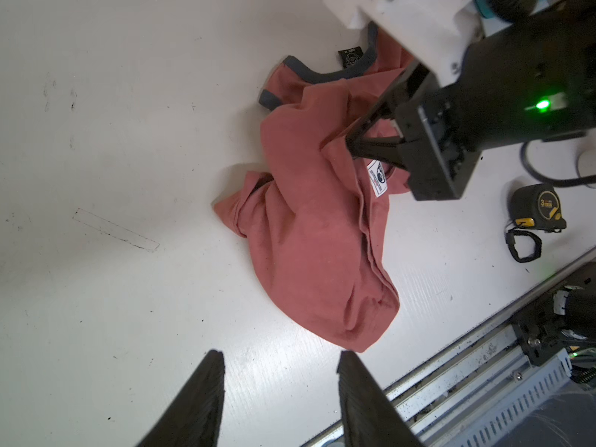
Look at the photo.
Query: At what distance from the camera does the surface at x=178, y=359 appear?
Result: 26.2 centimeters
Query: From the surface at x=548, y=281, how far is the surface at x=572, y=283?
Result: 3.7 centimeters
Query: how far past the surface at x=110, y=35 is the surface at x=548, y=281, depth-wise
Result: 13.0 centimeters
